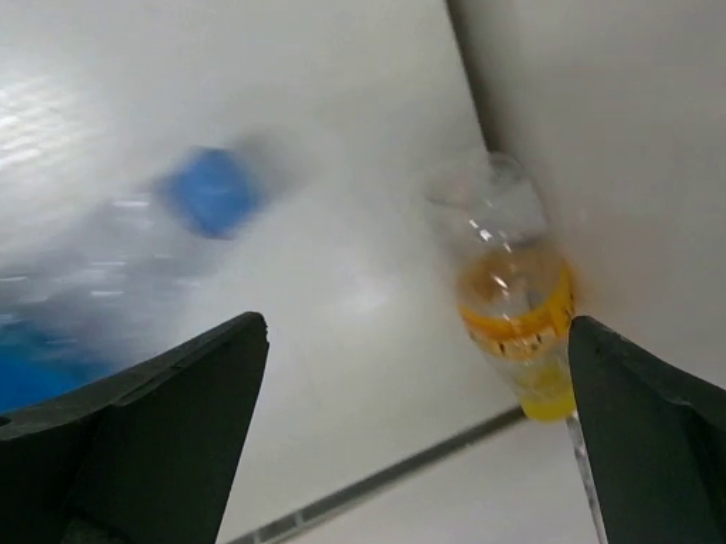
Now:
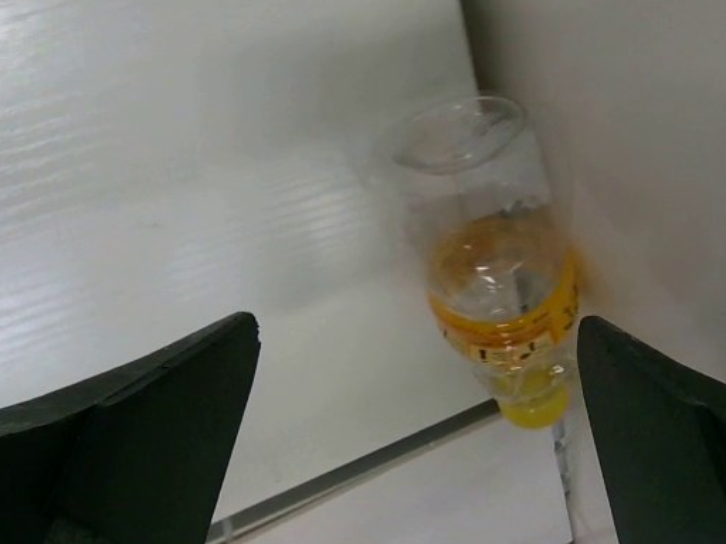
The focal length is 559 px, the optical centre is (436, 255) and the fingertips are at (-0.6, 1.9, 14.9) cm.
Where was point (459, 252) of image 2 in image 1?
[478, 268]
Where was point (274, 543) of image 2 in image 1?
[340, 533]
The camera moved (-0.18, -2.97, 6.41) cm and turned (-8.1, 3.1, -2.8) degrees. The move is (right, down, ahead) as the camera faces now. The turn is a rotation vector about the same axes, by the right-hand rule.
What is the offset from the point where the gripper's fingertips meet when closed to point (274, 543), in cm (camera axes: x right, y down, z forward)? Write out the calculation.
In image 1: (340, 533)
Lens distortion: small
Corrected for the turn = (340, 533) rotated by (8.1, -3.1, 2.8) degrees = (304, 437)
Shift in y = 437 - 543 = -106 px
Pixels from centre = 437 - 255 = 182 px
Depth = (focal length * move down - pixels from centre * move ahead) / shift = (559 * (-2.97) - 182 * 6.41) / (-106) = (-1660.23 - 1166.62) / (-106) = -2826.85 / (-106) = 26.7 cm
Right of the camera ≈ -7.9 cm
Down from the camera ≈ 14.0 cm
From the fingertips = (right, down, depth) - fingertips = (-7.9, 14.0, 26.7) - (-0.6, 1.9, 14.9) = (-7.3, 12.1, 11.8) cm
Between the fingers? no
